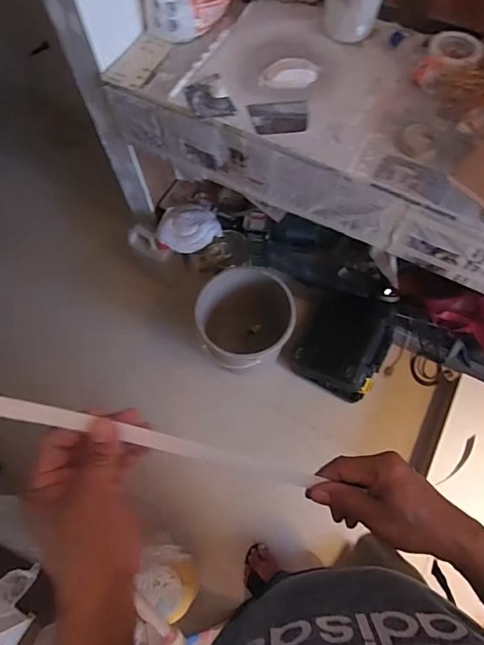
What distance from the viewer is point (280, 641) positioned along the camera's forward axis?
0.304 m

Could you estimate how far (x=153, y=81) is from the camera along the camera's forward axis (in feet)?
3.393

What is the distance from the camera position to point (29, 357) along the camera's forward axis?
186.3 cm

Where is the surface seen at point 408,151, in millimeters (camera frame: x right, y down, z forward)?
(360, -372, 917)

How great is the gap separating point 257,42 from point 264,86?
0.498ft

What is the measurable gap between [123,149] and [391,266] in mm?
868

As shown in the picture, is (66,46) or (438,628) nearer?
(438,628)

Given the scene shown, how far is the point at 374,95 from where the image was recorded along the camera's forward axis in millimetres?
974

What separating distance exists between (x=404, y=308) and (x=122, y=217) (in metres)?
1.323

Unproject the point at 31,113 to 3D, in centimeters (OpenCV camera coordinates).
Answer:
(-87.3, -86.8, 176.3)

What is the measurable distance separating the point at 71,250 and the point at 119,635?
6.112ft

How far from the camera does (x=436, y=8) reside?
1.065m

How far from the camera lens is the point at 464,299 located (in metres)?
1.441

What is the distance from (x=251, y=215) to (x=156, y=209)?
0.361 meters

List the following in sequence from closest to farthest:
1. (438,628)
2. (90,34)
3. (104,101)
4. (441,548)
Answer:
(438,628), (441,548), (90,34), (104,101)

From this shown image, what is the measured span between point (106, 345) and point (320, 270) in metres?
1.004

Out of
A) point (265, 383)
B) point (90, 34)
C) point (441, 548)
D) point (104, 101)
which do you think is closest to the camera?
point (441, 548)

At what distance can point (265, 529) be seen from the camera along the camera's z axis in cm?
146.6

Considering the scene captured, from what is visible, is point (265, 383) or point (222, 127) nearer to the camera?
point (222, 127)

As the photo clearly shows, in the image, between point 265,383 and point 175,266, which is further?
point 175,266

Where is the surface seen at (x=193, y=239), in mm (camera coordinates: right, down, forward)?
(-172, -293, 1499)

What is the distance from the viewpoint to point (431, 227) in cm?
94.1

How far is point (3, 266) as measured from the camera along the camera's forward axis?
1.805 metres
